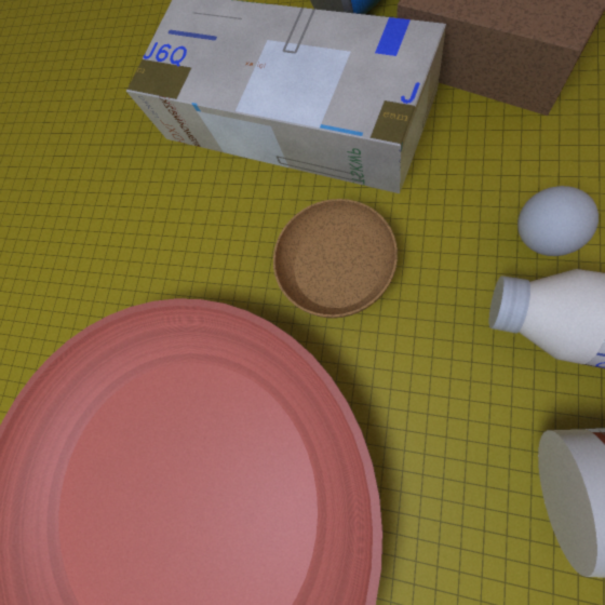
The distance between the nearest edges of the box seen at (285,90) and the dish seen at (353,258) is 2.3 centimeters.
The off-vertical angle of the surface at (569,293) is 60°.
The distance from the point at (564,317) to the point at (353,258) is 12.5 centimeters.
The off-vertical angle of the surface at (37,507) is 58°.
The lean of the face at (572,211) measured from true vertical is 81°.
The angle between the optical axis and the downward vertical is 19°.
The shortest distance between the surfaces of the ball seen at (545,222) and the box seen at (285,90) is 7.5 centimeters.
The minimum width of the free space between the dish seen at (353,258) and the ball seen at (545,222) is 7.2 centimeters.
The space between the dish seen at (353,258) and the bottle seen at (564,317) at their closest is 5.8 centimeters.
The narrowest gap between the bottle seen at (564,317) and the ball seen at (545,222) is 1.2 centimeters.
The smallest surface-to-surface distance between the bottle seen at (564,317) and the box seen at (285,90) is 8.8 centimeters.
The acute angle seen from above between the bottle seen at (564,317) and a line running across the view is 14°.
